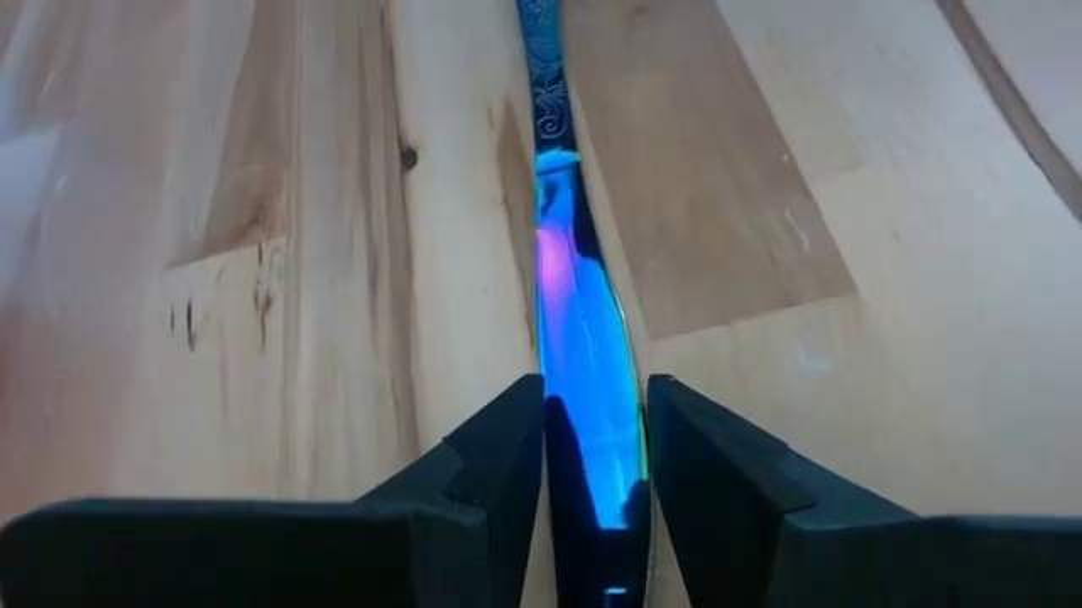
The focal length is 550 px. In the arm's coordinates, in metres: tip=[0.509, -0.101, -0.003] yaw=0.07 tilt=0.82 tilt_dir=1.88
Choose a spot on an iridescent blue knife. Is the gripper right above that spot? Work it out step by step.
Iridescent blue knife: at (595, 433)
Spot straight below the gripper: (596, 404)
Error right in the picture ≈ 0.001 m
Error up in the picture ≈ -0.009 m
Picture right, in the arm's axes = (cos(yaw), sin(yaw)) = (cos(0.07), sin(0.07)) = (0.998, 0.070)
Picture up, in the arm's axes = (-sin(yaw), cos(yaw)) = (-0.070, 0.998)
Move = error right × picture right + error up × picture up = 0.001 × (0.998, 0.070) + (-0.009) × (-0.070, 0.998) = (0.002, -0.009) m
New position = tip + move = (0.509, -0.101) + (0.002, -0.009) = (0.511, -0.110) m
Distance to move = √(0.002² + (-0.009)²) = 0.009 m
Lined up (within 0.02 m)? 0.009 < 0.02, so yes
